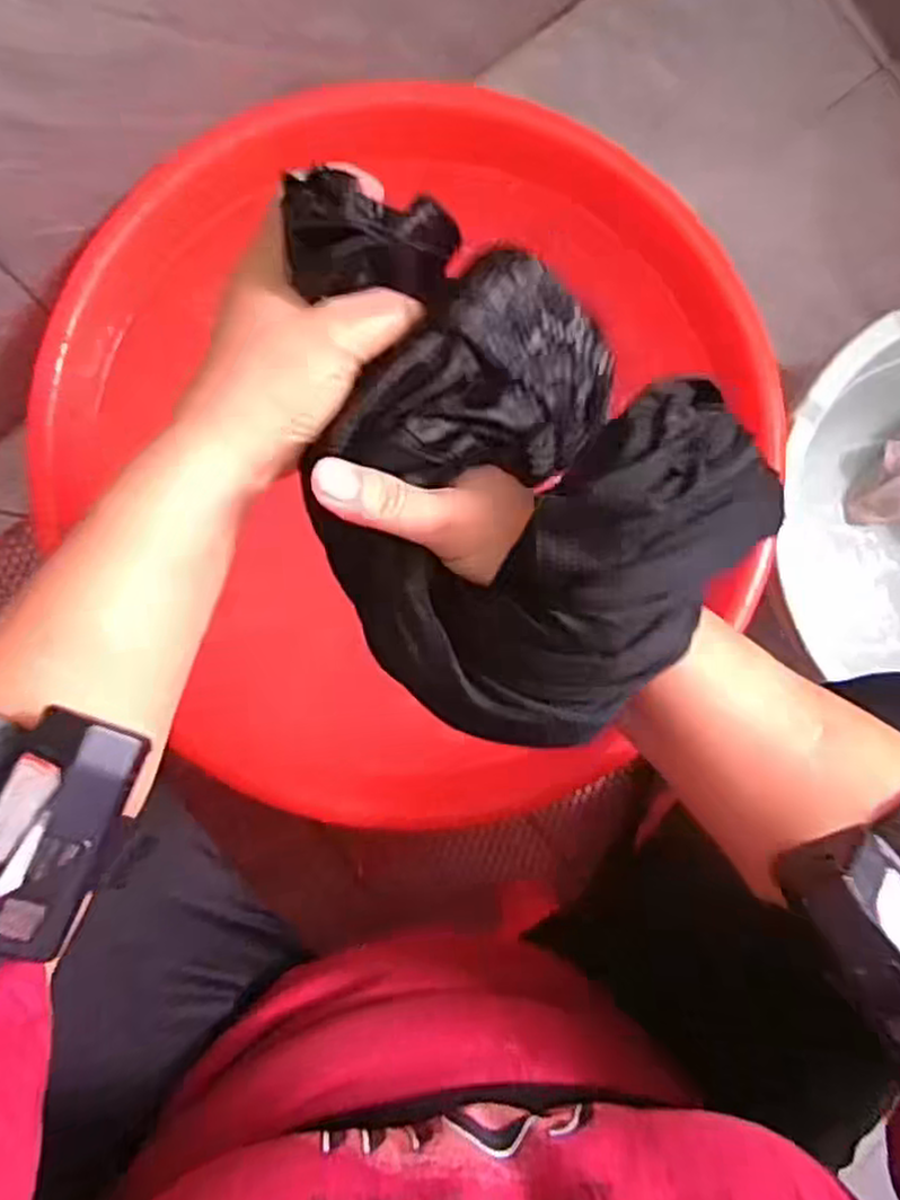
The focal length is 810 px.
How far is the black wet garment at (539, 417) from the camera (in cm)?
29.0
